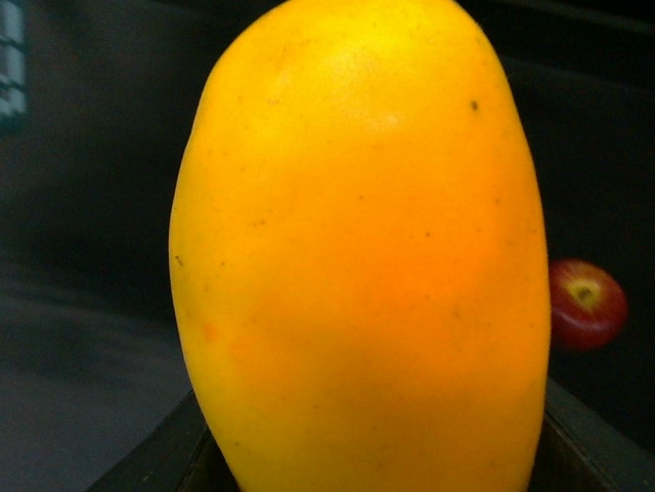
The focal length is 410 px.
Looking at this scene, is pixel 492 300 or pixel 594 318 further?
pixel 594 318

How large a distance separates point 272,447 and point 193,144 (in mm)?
48

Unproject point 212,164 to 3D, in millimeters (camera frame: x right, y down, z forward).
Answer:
(-17, -13, 61)

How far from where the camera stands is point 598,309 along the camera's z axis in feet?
1.045

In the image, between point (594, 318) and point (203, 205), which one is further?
point (594, 318)

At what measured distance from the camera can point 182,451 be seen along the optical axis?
6.2cm

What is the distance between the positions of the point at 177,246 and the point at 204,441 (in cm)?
3.2

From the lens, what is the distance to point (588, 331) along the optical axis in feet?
1.044

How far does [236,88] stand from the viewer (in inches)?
2.40

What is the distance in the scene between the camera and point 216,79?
2.58 inches

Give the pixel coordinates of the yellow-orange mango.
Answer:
[358, 267]

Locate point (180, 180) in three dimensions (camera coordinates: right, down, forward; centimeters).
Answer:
(-2.5, -1.2, 6.8)

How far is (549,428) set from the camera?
69mm

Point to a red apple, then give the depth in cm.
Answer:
(586,302), 32.1 cm

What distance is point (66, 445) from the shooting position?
30.3cm

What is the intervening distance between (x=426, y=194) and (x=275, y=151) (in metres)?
0.022

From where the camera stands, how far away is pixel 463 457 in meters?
0.060

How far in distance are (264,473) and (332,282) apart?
0.032 metres

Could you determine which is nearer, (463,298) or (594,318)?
(463,298)
